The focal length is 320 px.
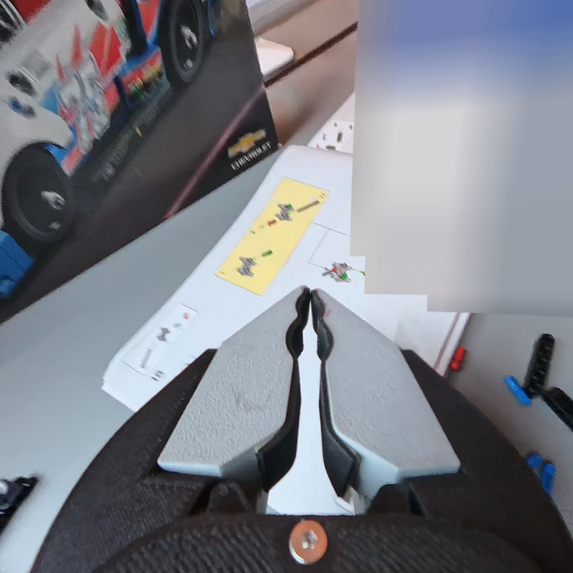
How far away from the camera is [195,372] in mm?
87

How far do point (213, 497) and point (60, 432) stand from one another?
201mm

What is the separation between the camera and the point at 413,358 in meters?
0.088

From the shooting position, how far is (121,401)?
206 millimetres

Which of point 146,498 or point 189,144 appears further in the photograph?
point 189,144

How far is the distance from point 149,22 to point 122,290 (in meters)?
0.181

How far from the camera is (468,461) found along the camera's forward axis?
0.193 feet

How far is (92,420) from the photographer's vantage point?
0.664ft

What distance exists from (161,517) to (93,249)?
0.275 metres

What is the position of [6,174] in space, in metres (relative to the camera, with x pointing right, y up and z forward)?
(-0.177, 0.069, 0.228)

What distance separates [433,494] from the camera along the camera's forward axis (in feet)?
0.177

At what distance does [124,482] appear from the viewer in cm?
6.0

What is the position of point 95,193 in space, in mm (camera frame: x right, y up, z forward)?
(-143, 68, 263)

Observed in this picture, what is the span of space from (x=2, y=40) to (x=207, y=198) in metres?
0.149

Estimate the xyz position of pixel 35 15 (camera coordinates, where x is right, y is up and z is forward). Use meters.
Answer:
(-0.135, 0.146, 0.203)

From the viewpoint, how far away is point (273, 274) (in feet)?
0.789

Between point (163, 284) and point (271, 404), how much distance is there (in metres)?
0.209

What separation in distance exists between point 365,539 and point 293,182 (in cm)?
26.9

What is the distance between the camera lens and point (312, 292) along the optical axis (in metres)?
0.130
